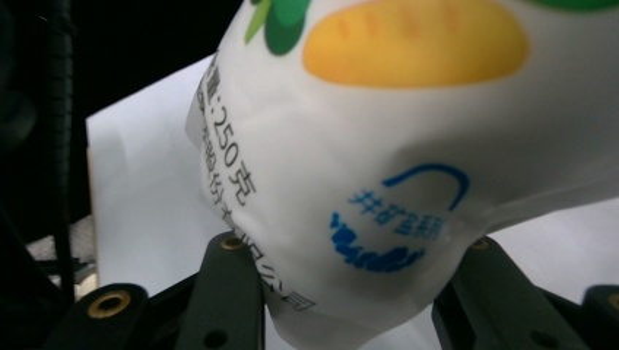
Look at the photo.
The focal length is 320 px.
Which one is closer to the lens, the spot at (124, 298) or the spot at (400, 328), in this image?
The spot at (124, 298)
What's the range from the camera to the spot at (110, 241)?
202 mm
The spot at (145, 183) or the spot at (591, 247): which one is nearer the camera?
The spot at (591, 247)
Estimate how far from the lens the spot at (139, 271) is.
177 mm
